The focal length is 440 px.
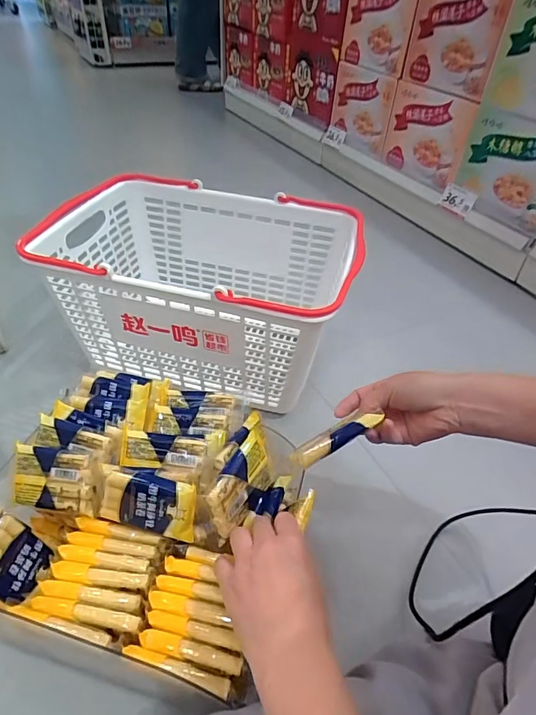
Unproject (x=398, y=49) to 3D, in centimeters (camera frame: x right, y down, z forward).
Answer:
(37.8, -88.8, 126.2)

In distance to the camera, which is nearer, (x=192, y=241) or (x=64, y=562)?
(x=64, y=562)

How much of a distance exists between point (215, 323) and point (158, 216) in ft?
1.326

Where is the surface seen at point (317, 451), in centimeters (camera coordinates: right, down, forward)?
(4.8, 9.1, 42.4)

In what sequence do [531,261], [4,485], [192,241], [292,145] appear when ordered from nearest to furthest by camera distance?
1. [4,485]
2. [192,241]
3. [531,261]
4. [292,145]

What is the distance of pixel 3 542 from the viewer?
0.412 metres

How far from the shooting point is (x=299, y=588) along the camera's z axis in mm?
319

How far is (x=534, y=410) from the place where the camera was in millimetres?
395

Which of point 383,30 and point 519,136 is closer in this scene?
point 519,136

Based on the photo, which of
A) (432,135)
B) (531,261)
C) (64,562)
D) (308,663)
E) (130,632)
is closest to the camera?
(308,663)

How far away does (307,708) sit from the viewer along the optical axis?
251 millimetres

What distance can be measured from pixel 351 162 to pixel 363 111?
16.9cm

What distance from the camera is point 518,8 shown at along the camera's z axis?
857 mm

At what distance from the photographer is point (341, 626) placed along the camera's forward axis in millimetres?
504

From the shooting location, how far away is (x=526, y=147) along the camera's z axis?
972 mm

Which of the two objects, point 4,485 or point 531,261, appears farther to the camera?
point 531,261

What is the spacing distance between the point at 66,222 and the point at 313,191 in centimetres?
156.2

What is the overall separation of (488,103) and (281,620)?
1.155 m

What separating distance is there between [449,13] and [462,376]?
40.78 inches

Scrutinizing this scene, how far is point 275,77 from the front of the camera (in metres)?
2.005

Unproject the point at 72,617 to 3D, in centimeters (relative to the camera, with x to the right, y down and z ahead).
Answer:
(-16.8, 22.3, 37.6)

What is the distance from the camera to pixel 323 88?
1.675m

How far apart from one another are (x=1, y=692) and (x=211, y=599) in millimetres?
256
